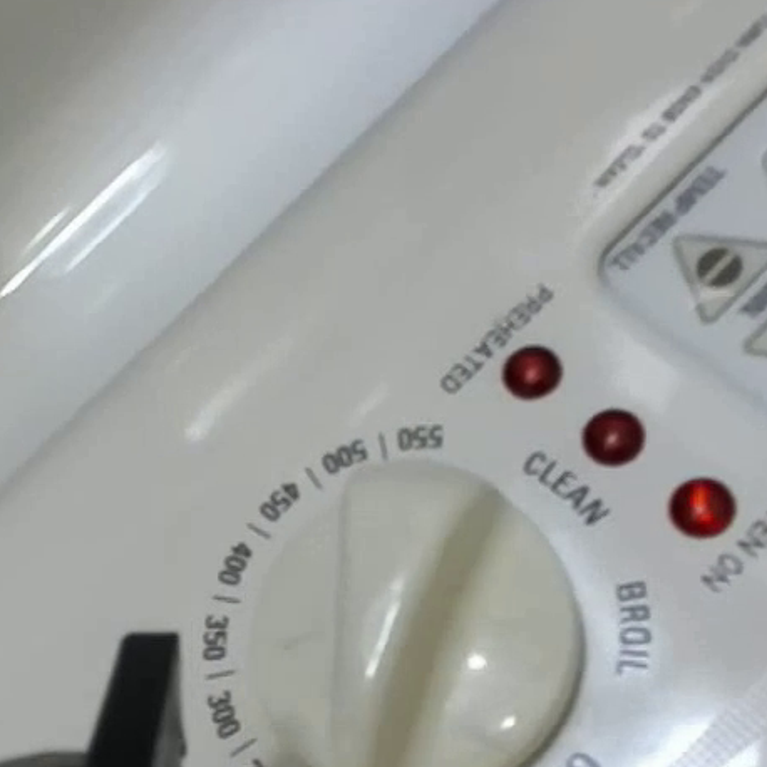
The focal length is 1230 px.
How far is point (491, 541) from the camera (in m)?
0.19
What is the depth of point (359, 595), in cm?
18.7
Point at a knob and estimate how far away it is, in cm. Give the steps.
Pixel: (416, 632)
Edge pixels: (306, 761), (532, 523)
Size in the image = √((532 - 306)² + (761 - 523)²) = 328 px
True size ≈ 5.0 cm
Distance = focal length · true size / size in the image = 1230 · 5.0 / 328 = 18.8 cm
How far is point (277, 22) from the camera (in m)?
0.35
